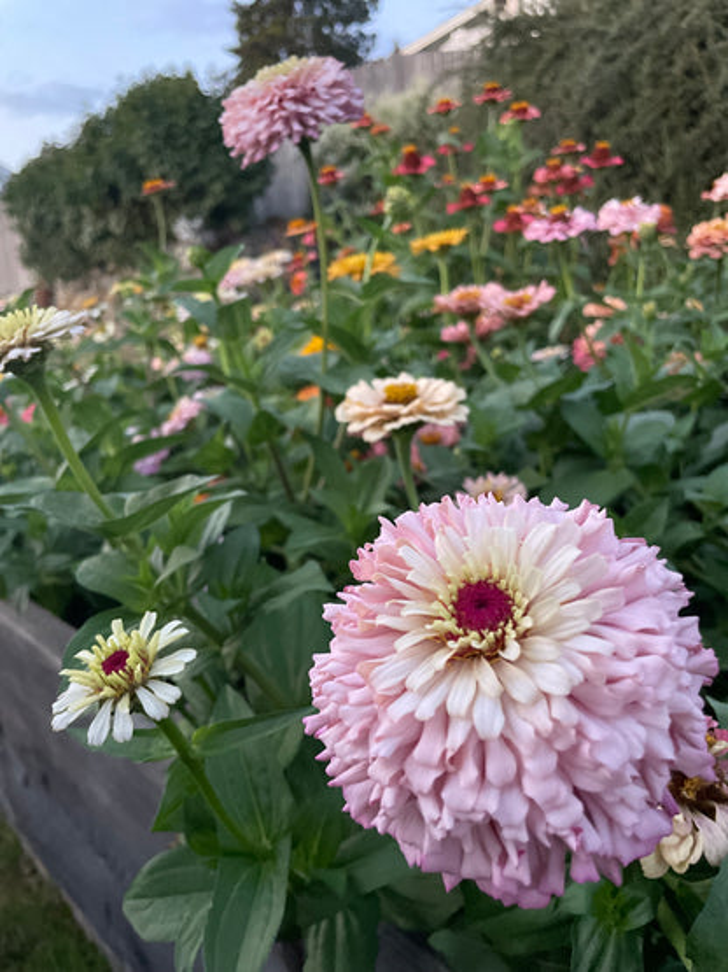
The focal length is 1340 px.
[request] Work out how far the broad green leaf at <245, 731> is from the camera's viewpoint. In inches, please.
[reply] 17.3 inches
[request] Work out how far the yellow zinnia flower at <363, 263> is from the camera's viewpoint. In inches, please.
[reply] 37.3 inches
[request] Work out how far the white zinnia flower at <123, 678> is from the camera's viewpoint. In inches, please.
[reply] 15.6 inches
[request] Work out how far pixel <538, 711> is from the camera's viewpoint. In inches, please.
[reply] 13.3 inches
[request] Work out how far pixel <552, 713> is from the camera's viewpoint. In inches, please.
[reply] 13.2 inches
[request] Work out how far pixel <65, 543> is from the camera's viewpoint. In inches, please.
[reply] 30.1 inches
